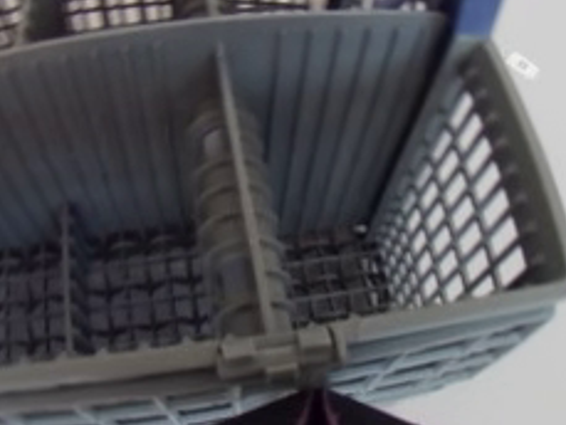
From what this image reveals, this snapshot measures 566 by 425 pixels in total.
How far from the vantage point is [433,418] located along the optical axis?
19.6 cm

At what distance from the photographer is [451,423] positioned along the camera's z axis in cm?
19.5

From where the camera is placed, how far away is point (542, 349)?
0.696 feet

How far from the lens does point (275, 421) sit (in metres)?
0.082

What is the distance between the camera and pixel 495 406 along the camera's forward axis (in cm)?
19.9

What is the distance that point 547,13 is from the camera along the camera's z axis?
0.329 m

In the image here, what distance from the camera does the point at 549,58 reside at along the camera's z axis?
0.305m

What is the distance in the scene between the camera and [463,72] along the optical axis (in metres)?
0.153

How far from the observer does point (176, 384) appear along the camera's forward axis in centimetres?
10.6
